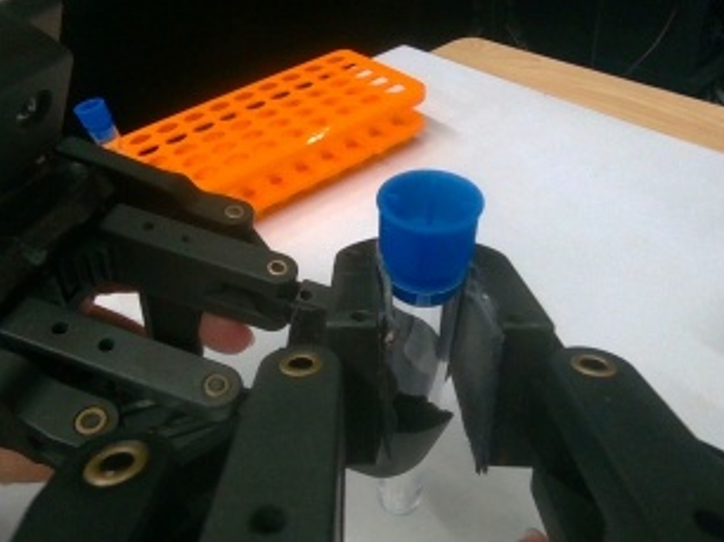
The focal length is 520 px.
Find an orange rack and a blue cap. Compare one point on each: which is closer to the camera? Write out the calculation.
Orange rack: at (261, 145), depth ≈ 36.3 cm
Blue cap: at (431, 204), depth ≈ 6.9 cm
Compare the depths: 6.9 < 36.3
Answer: blue cap
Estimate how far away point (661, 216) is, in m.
0.313
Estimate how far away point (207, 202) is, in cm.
13.9
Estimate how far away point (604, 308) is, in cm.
27.0
